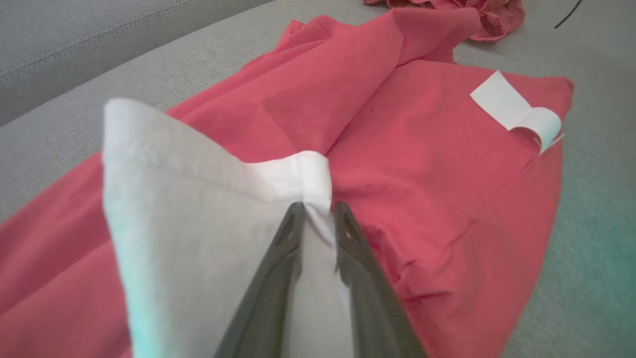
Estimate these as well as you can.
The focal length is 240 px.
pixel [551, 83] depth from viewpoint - 16.5 cm
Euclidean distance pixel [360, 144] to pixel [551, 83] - 15.3 cm
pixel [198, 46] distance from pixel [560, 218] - 31.0 cm
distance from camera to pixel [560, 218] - 15.5 cm
